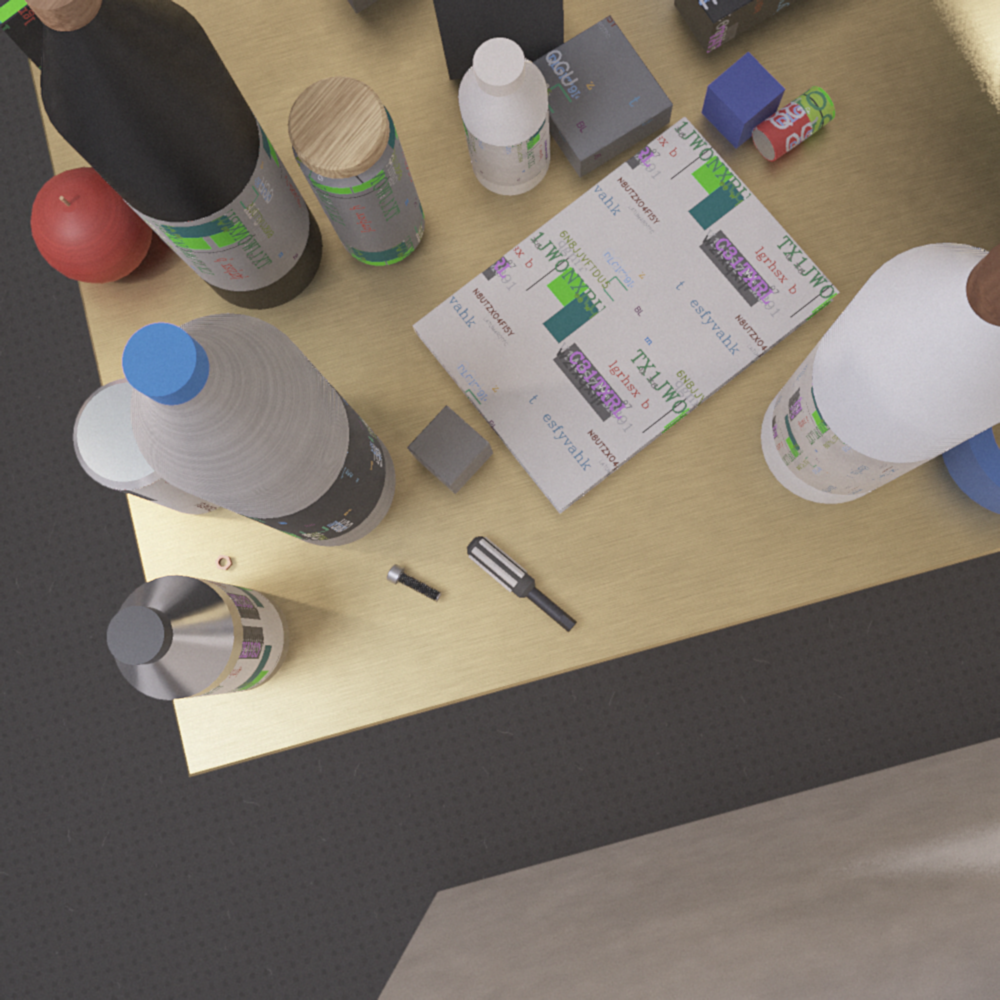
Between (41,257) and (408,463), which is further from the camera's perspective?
(41,257)

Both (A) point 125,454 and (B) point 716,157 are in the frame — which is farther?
(B) point 716,157

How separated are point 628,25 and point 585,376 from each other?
262 mm

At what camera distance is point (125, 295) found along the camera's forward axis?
763mm

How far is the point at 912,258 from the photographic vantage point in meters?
0.481

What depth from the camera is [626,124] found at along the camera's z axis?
0.728m

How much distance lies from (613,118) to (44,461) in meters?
1.233

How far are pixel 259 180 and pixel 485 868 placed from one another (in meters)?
1.169

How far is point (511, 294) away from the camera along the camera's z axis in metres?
0.727

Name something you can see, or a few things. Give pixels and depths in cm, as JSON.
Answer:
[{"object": "bottle", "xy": [197, 638], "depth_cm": 58.3}]

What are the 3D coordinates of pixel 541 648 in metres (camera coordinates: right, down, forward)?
(0.027, 0.097, 0.710)

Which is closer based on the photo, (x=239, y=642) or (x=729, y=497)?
(x=239, y=642)

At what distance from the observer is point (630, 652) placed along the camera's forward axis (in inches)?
27.84

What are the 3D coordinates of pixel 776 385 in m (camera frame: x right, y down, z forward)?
(0.185, -0.077, 0.724)

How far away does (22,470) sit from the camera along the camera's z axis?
1667 millimetres

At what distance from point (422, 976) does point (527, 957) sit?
0.388 feet

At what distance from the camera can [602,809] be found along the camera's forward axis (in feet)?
5.054

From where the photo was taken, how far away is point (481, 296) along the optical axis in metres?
0.728
